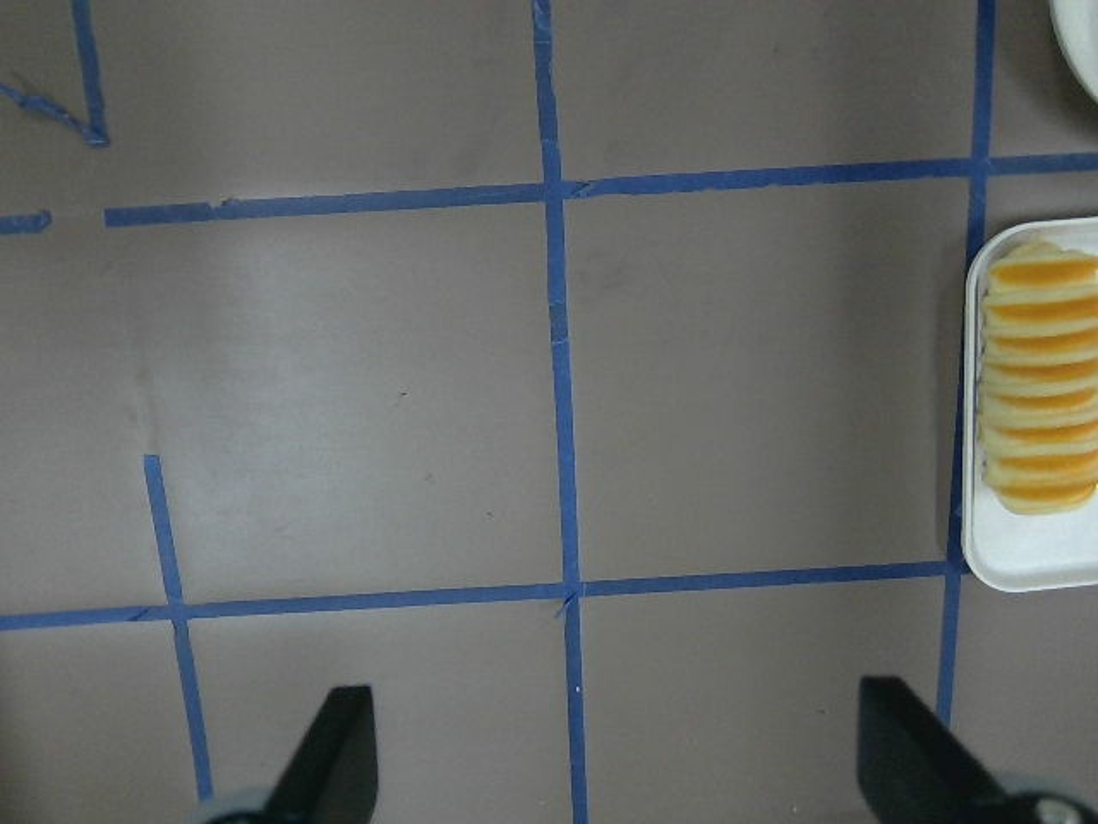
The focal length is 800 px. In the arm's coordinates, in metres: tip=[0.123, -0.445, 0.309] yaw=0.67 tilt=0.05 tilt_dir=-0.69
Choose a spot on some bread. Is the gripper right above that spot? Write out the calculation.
Bread: at (1038, 361)
Spot straight below the gripper: (568, 427)
Offset right in the picture ≈ 0.250 m
Offset up in the picture ≈ 0.038 m
Picture right, in the arm's axes = (cos(yaw), sin(yaw)) = (cos(0.67), sin(0.67)) = (0.784, 0.621)
Picture up, in the arm's axes = (-sin(yaw), cos(yaw)) = (-0.621, 0.784)
Move = offset right × picture right + offset up × picture up = 0.250 × (0.784, 0.621) + 0.038 × (-0.621, 0.784) = (0.172, 0.185) m
New position = tip + move = (0.123, -0.445) + (0.172, 0.185) = (0.295, -0.260) m
Distance to move = √(0.172² + 0.185²) = 0.253 m
Lined up (within 0.02 m)? 0.253 ≥ 0.02, so no
